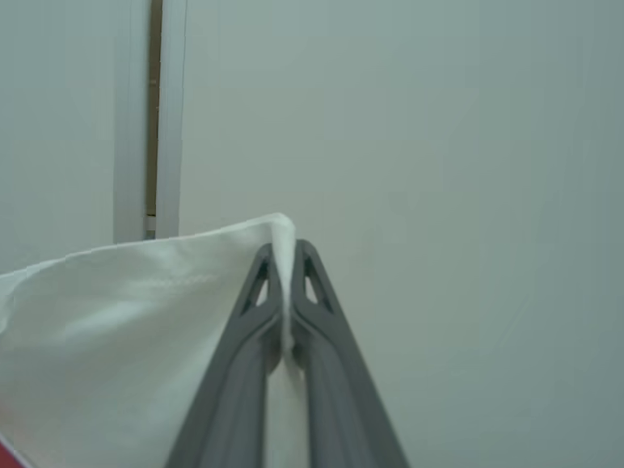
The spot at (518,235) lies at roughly 492 mm from the camera.
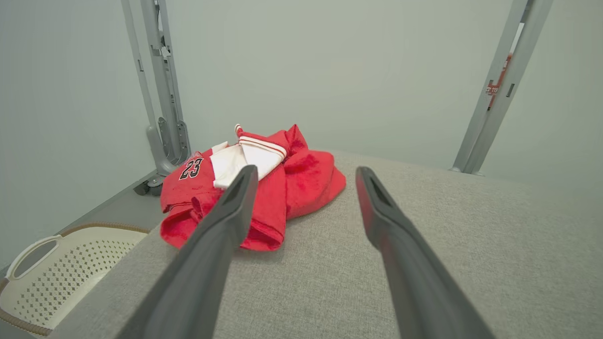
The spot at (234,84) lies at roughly 796 mm from the camera.
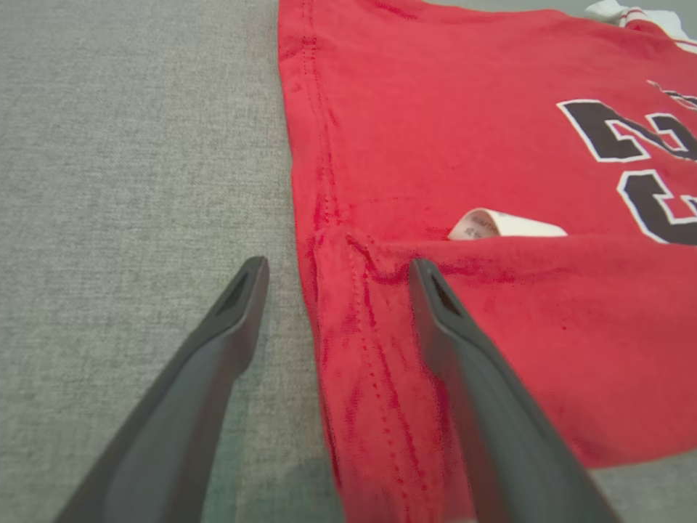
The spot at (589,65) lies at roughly 215 mm from the camera.
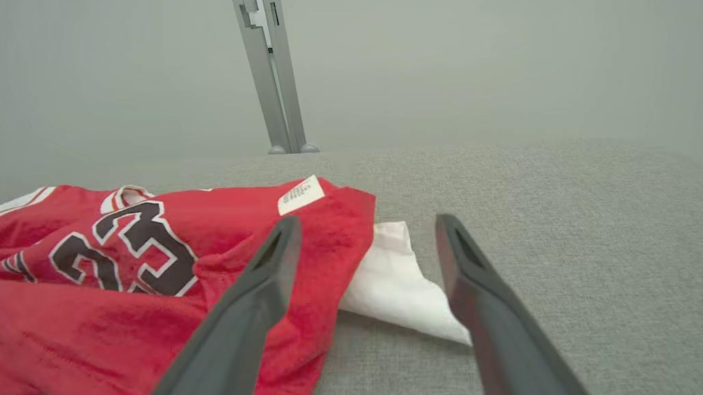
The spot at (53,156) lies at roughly 762 mm from the camera.
